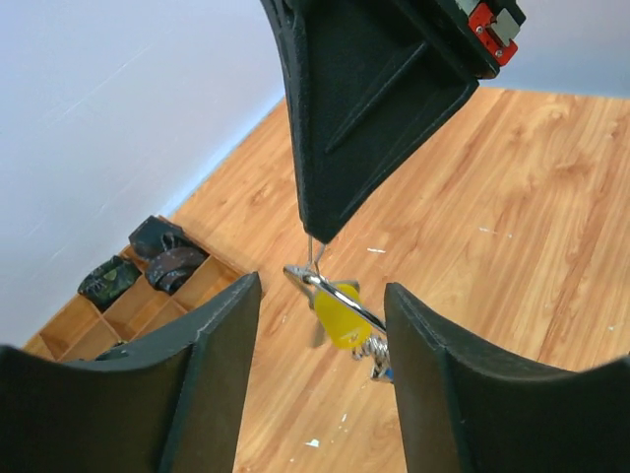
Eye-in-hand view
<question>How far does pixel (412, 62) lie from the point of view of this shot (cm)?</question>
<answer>approximately 12.8 cm</answer>
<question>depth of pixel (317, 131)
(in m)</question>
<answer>approximately 0.137 m</answer>
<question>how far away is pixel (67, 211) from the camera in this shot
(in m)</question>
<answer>approximately 0.617 m</answer>
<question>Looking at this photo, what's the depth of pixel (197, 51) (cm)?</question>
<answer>approximately 70.2 cm</answer>
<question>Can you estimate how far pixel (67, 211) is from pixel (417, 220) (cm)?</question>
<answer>approximately 55.3 cm</answer>
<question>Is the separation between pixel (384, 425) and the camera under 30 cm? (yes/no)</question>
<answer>no</answer>
